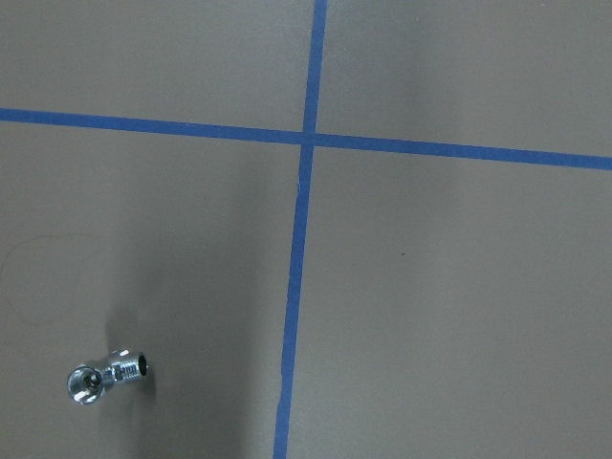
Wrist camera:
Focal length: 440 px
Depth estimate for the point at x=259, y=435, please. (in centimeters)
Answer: 33.6
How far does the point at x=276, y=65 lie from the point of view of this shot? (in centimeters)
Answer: 34.9
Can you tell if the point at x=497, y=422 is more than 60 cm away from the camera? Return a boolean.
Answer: False
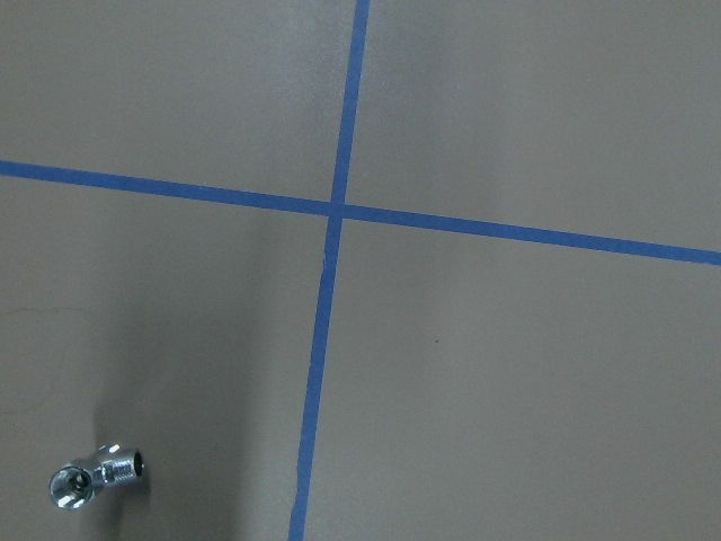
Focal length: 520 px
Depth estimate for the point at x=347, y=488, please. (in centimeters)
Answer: 35.3
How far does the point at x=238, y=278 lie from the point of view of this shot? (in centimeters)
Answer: 35.9
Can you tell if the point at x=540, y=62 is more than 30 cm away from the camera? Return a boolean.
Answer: True
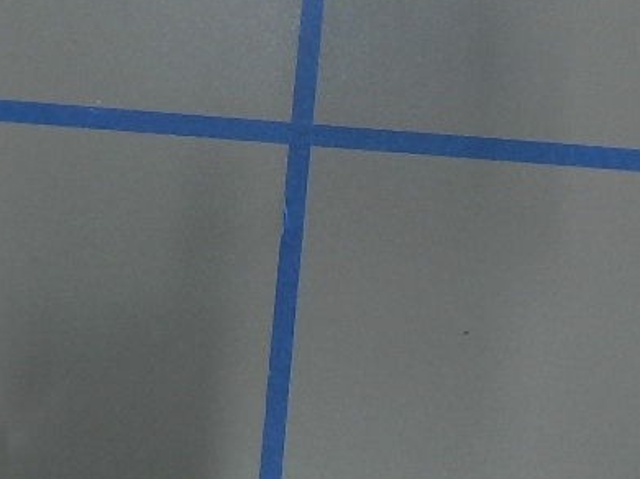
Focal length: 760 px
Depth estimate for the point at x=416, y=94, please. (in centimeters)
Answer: 35.1
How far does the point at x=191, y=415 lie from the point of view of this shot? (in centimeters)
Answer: 33.3
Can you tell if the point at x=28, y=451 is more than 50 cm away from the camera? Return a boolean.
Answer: False
